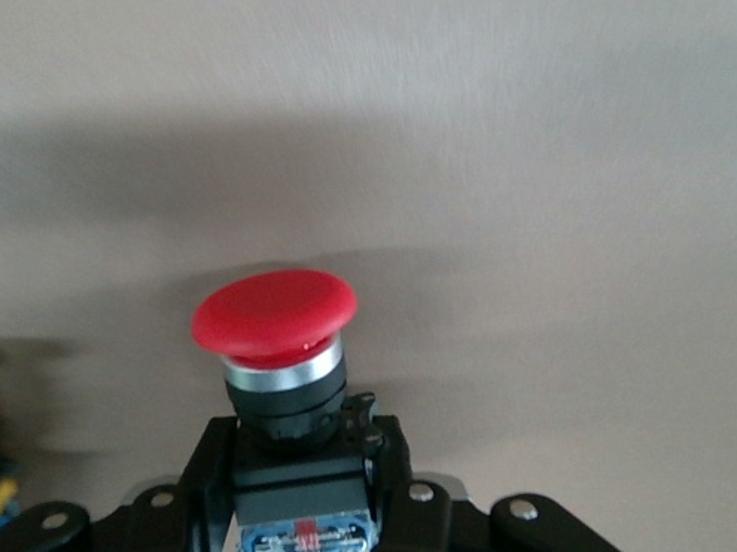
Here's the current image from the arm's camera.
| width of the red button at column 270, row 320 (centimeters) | 4 |
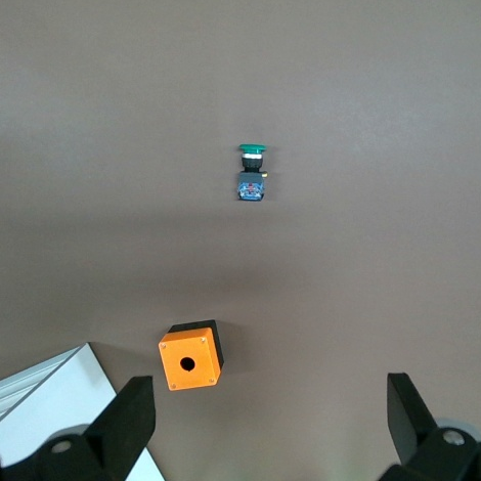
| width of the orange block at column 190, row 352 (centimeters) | 9 |
